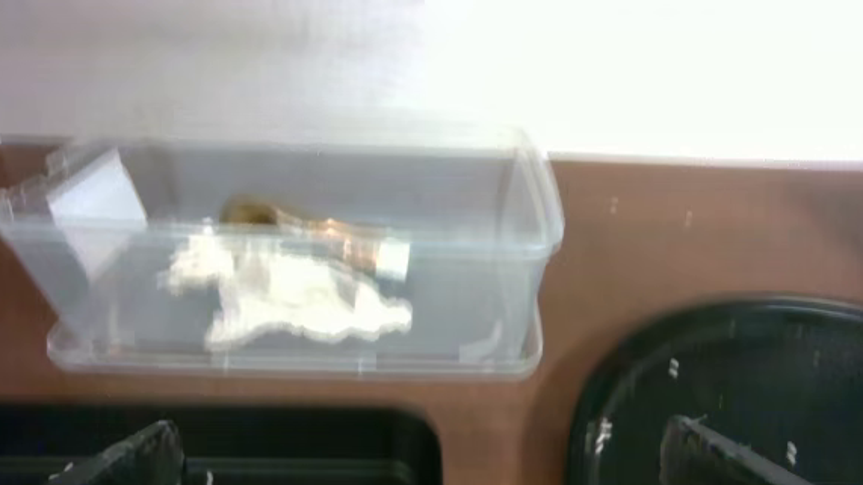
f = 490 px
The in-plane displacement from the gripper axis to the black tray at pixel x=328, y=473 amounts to 50 mm to the left and 132 mm down.
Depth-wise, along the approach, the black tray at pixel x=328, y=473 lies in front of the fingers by 110 mm.
